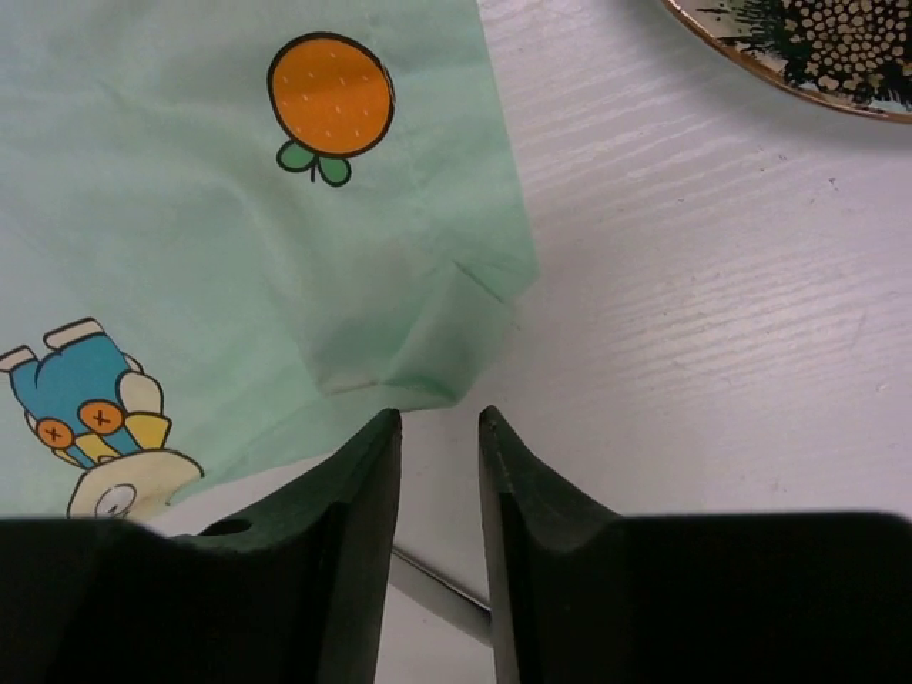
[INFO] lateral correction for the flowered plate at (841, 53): Right: 8.7 cm.
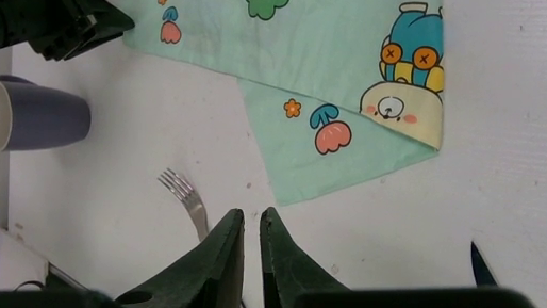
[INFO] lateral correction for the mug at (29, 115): Left: 26.1 cm.
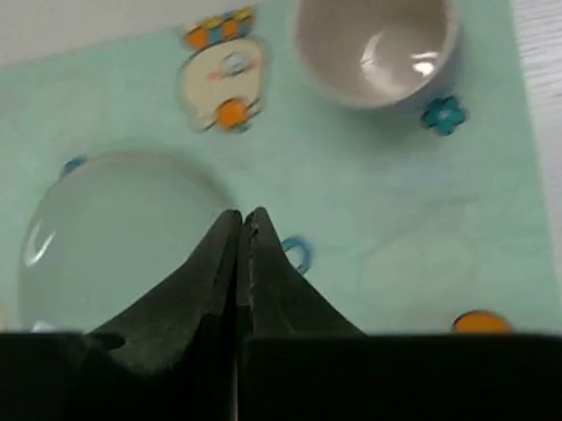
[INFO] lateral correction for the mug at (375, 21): Right: 6.2 cm.
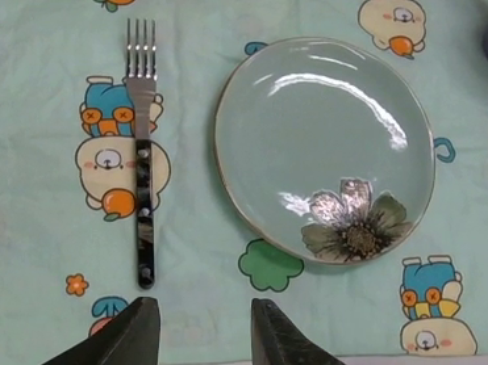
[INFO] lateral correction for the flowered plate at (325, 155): Right: 9.5 cm.
